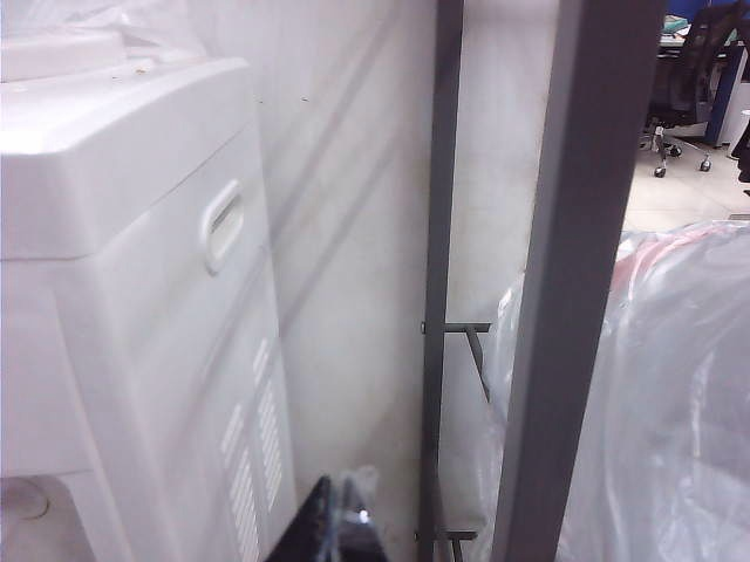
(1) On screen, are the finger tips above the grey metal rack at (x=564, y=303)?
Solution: no
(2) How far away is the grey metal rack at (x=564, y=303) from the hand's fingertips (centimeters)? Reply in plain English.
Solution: roughly 8.7 cm
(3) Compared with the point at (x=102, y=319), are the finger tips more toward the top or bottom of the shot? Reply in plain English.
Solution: The finger tips are closer to the bottom edge than the point at (x=102, y=319).
